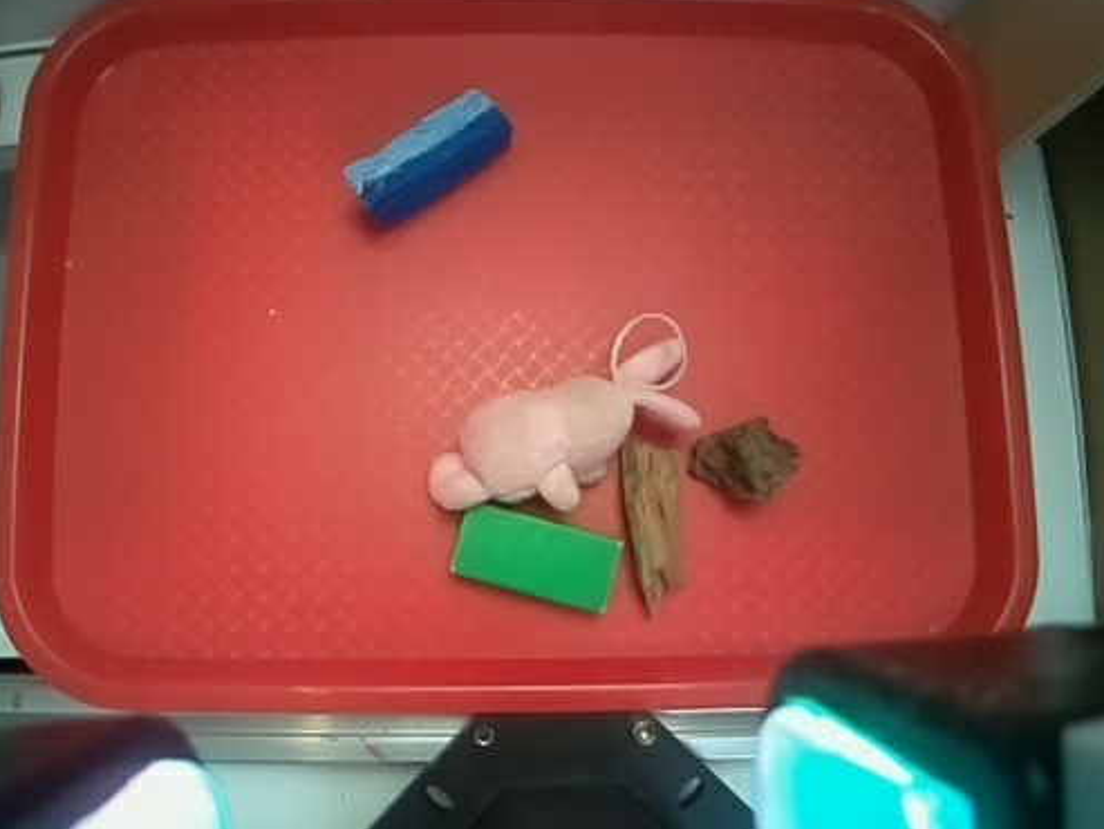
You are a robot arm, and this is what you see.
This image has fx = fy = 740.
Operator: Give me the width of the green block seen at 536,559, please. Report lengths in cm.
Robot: approx. 3.1 cm
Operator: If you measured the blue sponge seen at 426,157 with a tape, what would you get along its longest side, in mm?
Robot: approx. 69 mm
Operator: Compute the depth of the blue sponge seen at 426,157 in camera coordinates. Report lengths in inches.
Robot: approx. 11.6 in
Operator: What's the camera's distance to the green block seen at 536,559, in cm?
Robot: approx. 29.2 cm
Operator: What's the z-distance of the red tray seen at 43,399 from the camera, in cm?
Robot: approx. 30.0 cm
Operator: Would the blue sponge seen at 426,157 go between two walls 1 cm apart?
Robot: no
